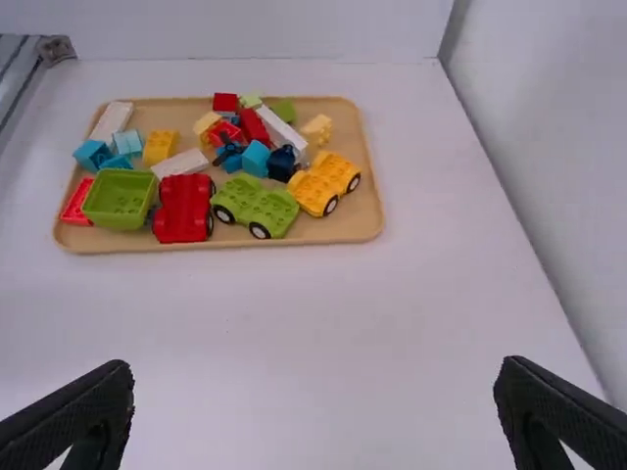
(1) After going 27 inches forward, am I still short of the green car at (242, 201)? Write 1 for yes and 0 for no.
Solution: 0
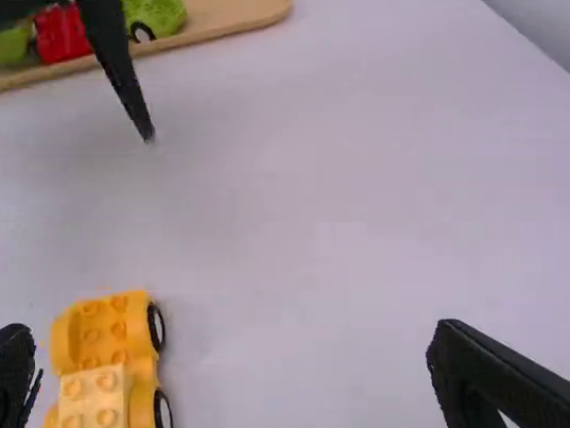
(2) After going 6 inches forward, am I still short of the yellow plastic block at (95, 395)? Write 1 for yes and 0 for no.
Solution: 0
